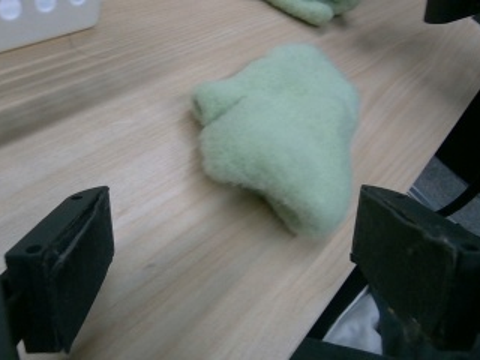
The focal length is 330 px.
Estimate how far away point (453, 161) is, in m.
1.103
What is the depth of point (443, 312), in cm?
6.4
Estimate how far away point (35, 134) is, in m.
0.127
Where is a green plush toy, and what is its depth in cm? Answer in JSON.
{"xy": [278, 113], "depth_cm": 14.3}
